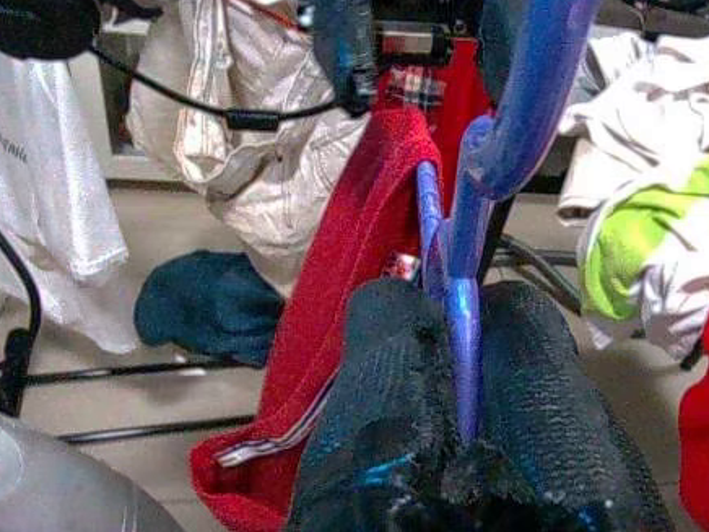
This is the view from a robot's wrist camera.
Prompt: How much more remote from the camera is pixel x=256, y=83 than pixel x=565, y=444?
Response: Pixel x=256, y=83 is farther by 31.0 in.

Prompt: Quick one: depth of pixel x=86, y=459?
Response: It's roughly 19.4 in from the lens.

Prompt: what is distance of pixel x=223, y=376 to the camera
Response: Its depth is about 51.6 in.

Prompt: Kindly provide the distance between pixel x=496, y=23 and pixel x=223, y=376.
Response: About 46.4 in, straight-line.

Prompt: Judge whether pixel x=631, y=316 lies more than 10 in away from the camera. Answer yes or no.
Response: yes

